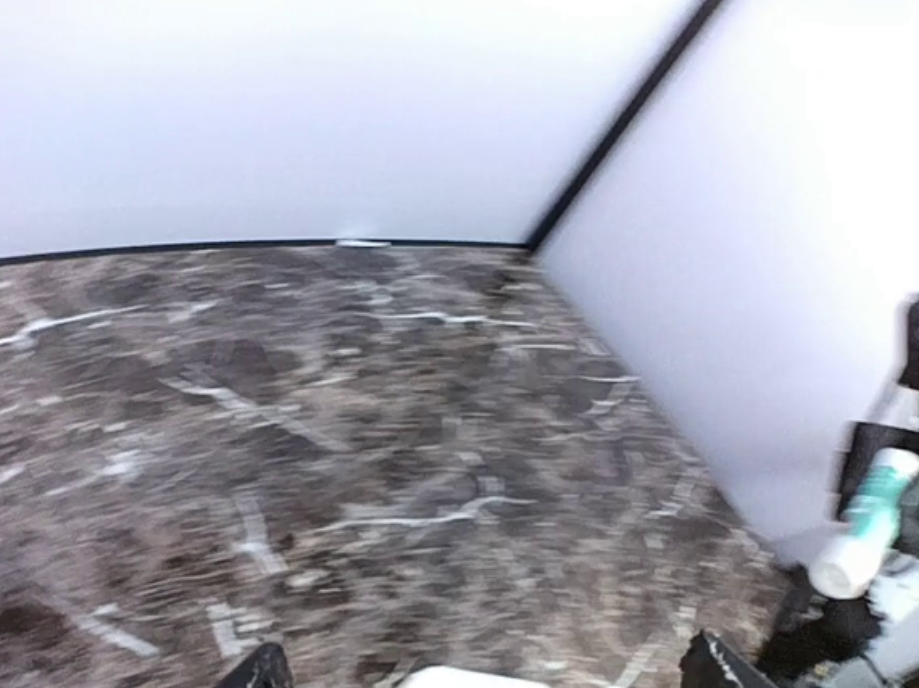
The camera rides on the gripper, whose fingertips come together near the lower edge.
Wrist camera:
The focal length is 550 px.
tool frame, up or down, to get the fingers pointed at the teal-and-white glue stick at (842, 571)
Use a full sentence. To aim directly at the teal-and-white glue stick at (842, 571), the end effector must shift, in its own frame, down.
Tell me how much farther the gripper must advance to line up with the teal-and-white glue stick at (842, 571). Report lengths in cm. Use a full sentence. For the fingertips to be even with the teal-and-white glue stick at (842, 571), the arm must advance 6.9 cm.
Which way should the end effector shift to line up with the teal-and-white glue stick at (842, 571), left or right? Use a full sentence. Measured against the claw, the teal-and-white glue stick at (842, 571) lies right.
